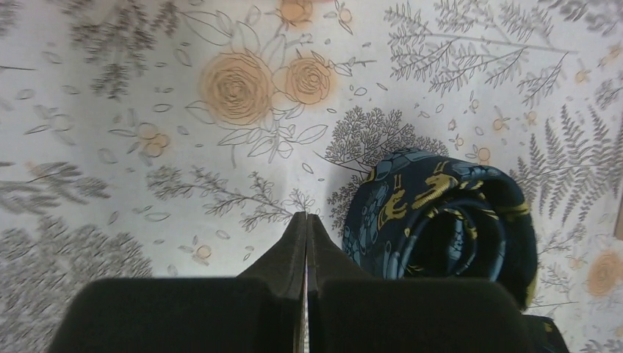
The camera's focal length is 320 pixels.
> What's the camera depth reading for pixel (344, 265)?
8.6 centimetres
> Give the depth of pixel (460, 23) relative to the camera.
20.6 centimetres
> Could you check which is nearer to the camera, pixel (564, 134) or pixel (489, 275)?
Pixel (489, 275)
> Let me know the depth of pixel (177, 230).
17.3 centimetres
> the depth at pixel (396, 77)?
19.8 centimetres
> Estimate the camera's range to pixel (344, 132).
19.4 centimetres
